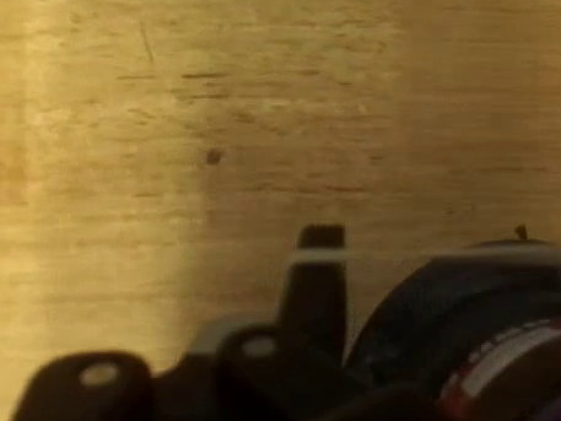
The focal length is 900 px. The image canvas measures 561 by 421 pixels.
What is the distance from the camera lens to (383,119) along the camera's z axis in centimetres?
26.0

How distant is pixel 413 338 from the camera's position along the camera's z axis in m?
0.24

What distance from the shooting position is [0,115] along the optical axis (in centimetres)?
26.8

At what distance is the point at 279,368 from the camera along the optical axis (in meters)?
0.11

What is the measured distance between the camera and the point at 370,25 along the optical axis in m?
0.26

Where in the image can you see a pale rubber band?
(534, 254)

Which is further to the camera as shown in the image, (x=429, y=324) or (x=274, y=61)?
(x=274, y=61)

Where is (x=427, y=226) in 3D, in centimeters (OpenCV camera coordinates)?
(4.3, 0.5, 25.9)

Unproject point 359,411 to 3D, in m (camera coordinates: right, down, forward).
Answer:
(0.008, 0.021, 0.097)

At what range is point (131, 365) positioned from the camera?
0.12 m

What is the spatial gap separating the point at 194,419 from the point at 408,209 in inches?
6.02

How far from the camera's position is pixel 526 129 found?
0.26 meters

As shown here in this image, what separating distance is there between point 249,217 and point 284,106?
0.03 meters

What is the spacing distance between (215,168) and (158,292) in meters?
0.04

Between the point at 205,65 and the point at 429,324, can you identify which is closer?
the point at 429,324

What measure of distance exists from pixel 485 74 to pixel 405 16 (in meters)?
0.03

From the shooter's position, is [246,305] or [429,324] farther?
[246,305]

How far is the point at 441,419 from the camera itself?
0.10 meters
